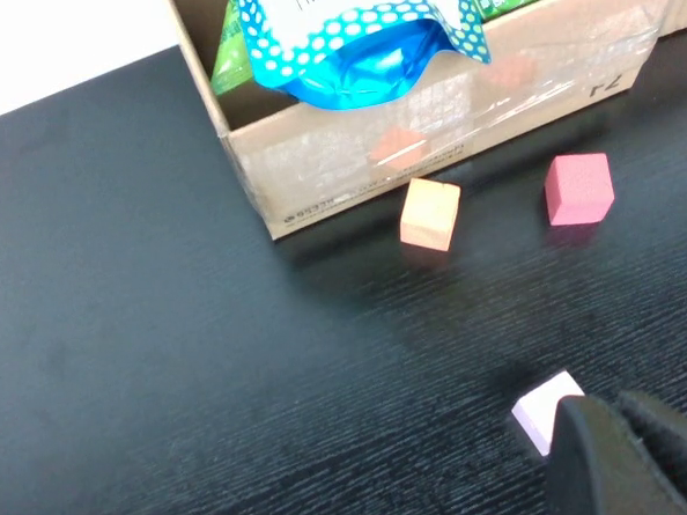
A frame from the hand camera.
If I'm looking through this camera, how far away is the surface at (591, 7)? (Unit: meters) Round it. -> 0.43 m
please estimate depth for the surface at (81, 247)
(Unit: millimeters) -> 557 mm
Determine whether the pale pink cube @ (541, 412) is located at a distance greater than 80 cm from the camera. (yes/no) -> no
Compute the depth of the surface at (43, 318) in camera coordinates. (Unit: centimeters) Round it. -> 53 cm
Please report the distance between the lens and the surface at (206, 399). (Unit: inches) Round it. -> 19 in
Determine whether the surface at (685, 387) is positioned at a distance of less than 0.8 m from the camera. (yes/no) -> yes
